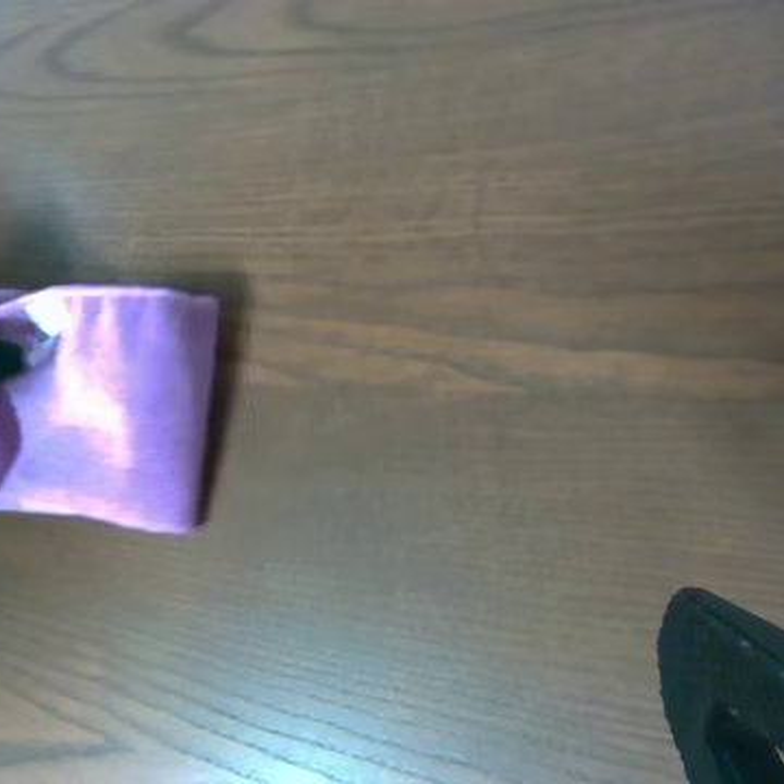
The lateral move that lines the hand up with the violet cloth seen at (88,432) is 107 mm to the left.
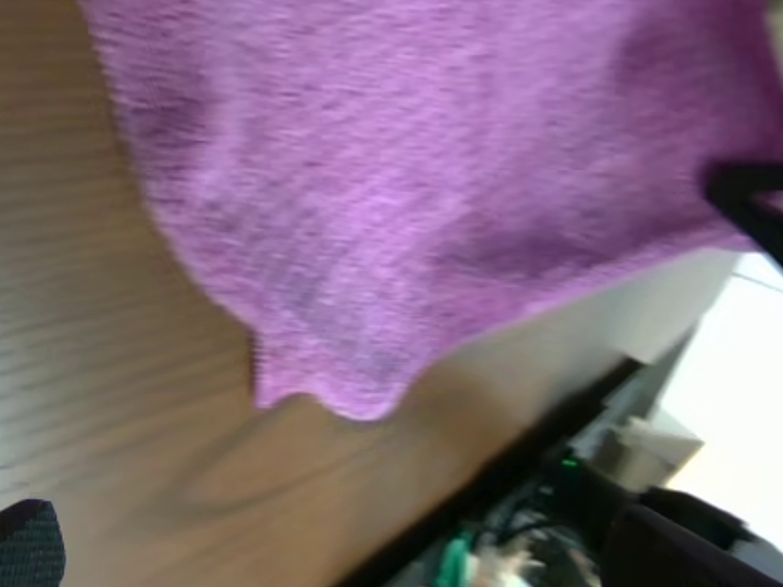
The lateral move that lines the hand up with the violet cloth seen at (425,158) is 36 mm to the right.
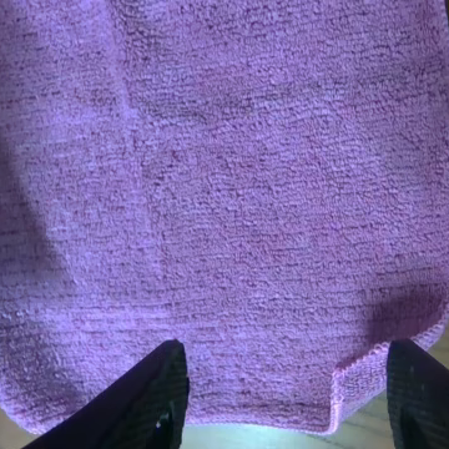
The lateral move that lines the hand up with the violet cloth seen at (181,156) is 48 mm to the left.
